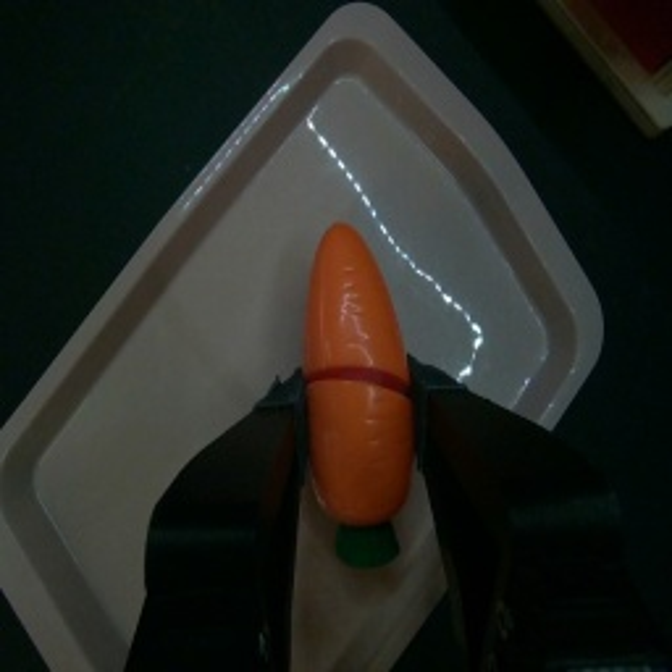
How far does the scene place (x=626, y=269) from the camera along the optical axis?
167 millimetres

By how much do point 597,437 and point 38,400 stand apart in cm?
21.1

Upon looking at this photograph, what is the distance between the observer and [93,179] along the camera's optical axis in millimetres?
159

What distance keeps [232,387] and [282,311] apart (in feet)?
0.094

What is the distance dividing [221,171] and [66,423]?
0.091 meters

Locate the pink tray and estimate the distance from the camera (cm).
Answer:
(187, 345), 15.6 cm

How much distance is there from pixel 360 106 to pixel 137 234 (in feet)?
0.315

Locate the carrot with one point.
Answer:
(358, 371)

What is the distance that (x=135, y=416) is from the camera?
0.153 m

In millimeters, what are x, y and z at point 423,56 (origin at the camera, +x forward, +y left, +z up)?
(161, -34, 82)

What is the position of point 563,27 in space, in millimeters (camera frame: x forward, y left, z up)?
(172, -95, 97)

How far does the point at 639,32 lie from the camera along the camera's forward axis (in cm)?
16.5

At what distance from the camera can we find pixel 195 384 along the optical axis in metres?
0.155

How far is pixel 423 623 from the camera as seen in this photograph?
15.0cm

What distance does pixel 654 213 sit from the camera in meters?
0.170

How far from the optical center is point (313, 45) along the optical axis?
0.521ft
